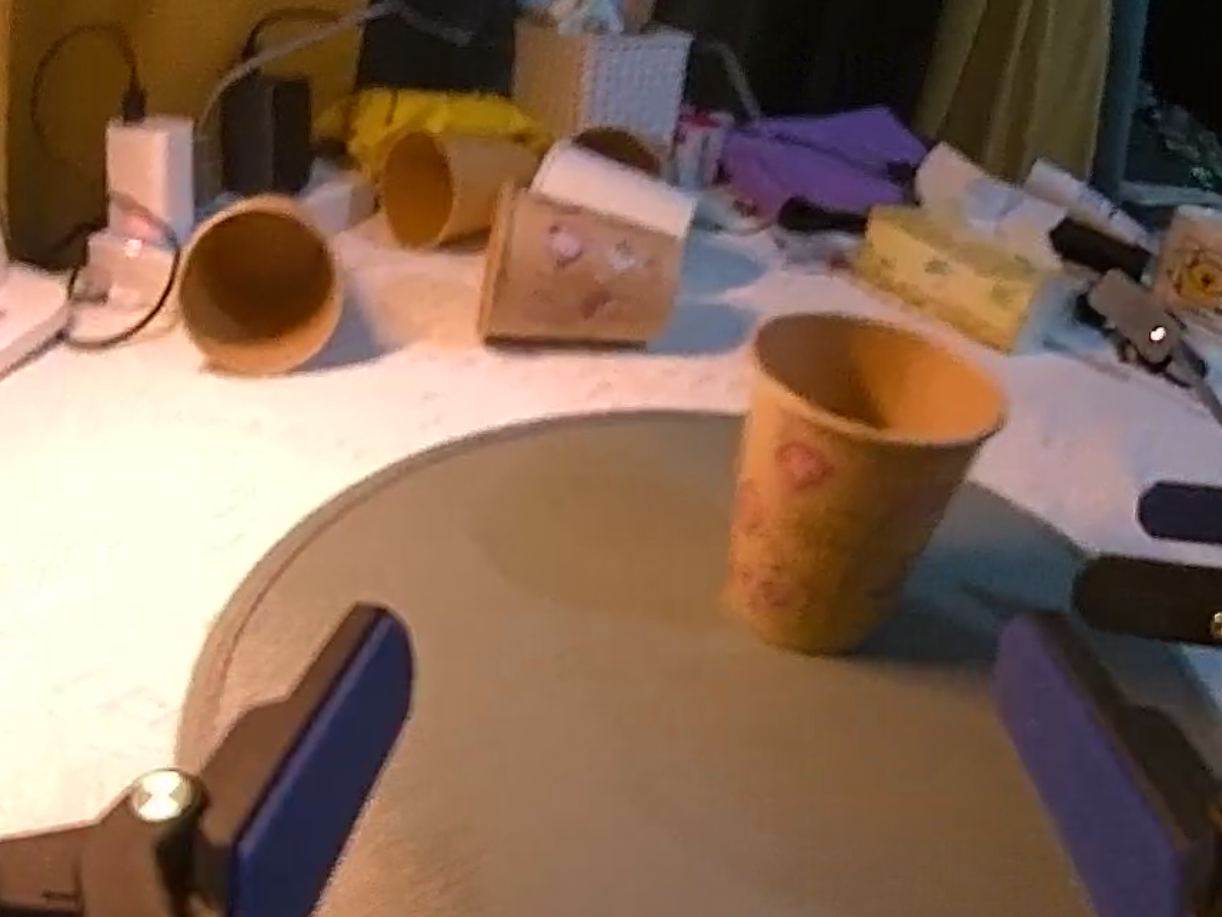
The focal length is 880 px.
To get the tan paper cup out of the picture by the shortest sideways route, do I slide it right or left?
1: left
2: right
2

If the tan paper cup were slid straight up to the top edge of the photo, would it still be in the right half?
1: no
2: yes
2

